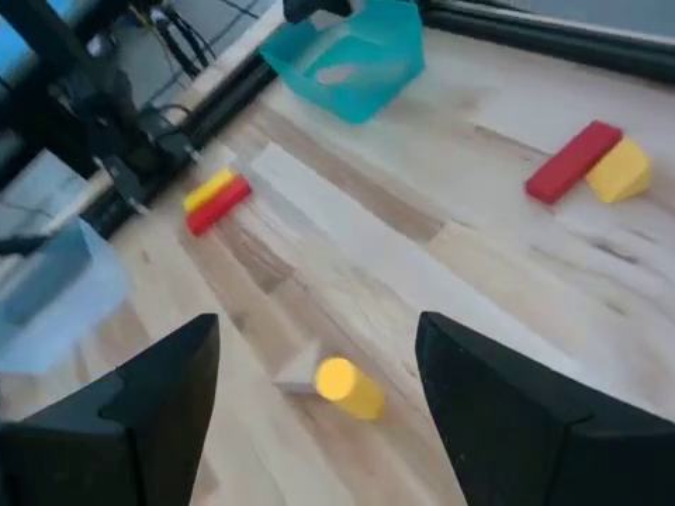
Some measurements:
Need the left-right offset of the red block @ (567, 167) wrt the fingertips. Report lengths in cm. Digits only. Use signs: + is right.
21.8
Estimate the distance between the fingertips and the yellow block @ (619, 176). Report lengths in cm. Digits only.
33.9
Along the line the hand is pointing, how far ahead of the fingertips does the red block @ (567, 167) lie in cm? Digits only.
26.3
